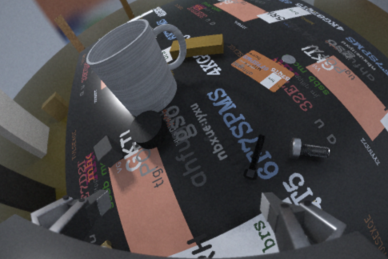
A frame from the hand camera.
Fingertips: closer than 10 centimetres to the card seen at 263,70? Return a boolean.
False
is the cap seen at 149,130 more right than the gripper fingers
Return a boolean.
False
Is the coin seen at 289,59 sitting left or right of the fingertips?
Right
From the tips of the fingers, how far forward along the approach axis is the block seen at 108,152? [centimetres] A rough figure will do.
9 centimetres
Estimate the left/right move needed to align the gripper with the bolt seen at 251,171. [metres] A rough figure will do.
Right: 0.06 metres
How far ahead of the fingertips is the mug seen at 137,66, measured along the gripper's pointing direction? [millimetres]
82 millimetres
